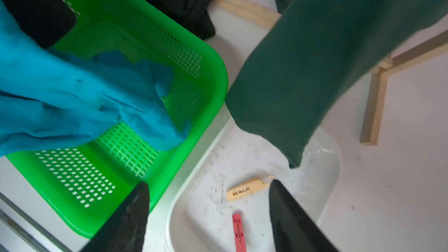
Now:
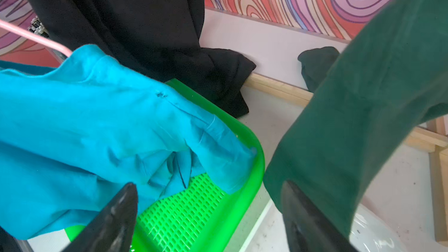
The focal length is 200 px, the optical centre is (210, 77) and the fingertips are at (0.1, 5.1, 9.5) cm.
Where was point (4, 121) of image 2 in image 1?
out of view
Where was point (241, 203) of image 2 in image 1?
[203, 121]
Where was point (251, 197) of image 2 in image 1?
[212, 115]
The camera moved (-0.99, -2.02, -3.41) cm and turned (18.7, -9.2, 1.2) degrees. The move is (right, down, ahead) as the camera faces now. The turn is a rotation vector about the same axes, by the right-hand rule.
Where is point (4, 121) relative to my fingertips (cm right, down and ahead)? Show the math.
Match in image 1: out of view, so can't triangulate
Depth by eye ≈ 19.9 cm
Right of the camera ≈ -20.5 cm
Down from the camera ≈ 4.1 cm
From the fingertips = (right, down, depth) − fingertips = (-20.5, 4.1, 19.9) − (0.1, 5.1, 9.5) = (-20.6, -1.0, 10.4) cm
If I closed now, would that point be between the fingertips? no
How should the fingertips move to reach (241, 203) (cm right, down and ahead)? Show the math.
Match in image 1: (203, 121)
Lens distortion: small
Without the rotation = (203, 121) rotated by (-18.7, 9.2, -1.2) degrees = (239, 198)
Disparity in y = 198 − 203 = -5 px, too small to triangulate
Depth by eye ≈ 27.6 cm
Right of the camera ≈ 4.3 cm
Down from the camera ≈ 16.2 cm
From the fingertips = (right, down, depth) − fingertips = (4.3, 16.2, 27.6) − (0.1, 5.1, 9.5) = (4.2, 11.1, 18.1) cm
If I closed now, would that point be between the fingertips? no
